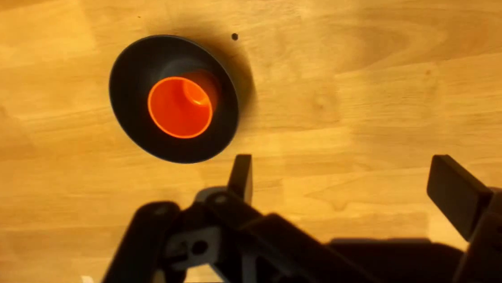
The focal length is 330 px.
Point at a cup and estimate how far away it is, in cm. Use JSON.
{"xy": [174, 113], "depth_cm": 44.9}
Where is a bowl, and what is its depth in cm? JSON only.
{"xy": [132, 89], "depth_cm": 44.8}
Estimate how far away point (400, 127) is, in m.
0.456
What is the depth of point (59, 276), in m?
0.693
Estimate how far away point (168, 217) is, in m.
0.103
